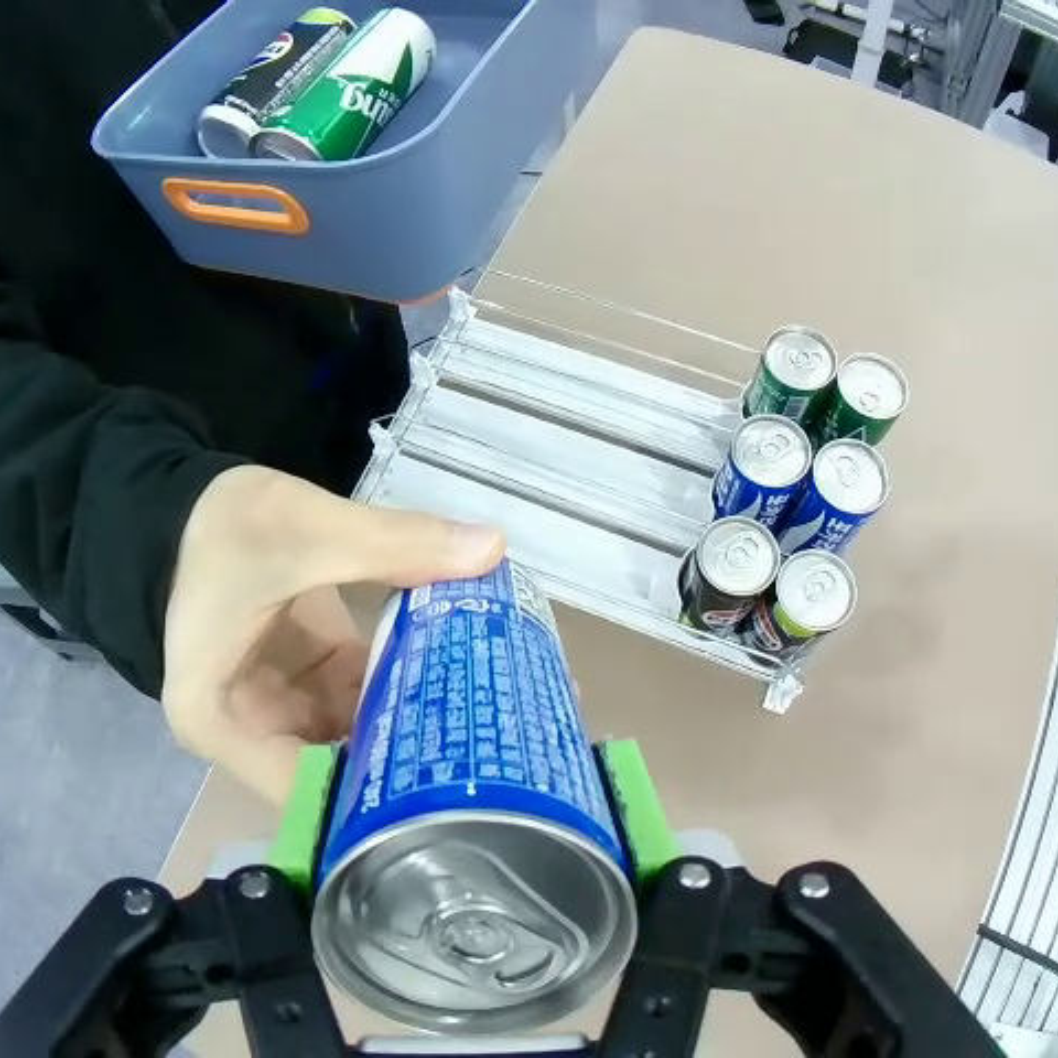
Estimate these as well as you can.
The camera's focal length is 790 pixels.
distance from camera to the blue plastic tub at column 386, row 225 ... 32.1 centimetres
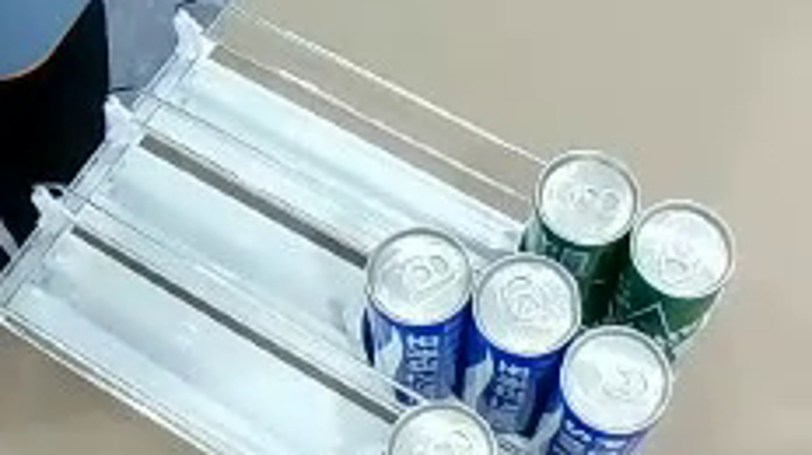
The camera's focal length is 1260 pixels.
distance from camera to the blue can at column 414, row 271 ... 59.4 centimetres
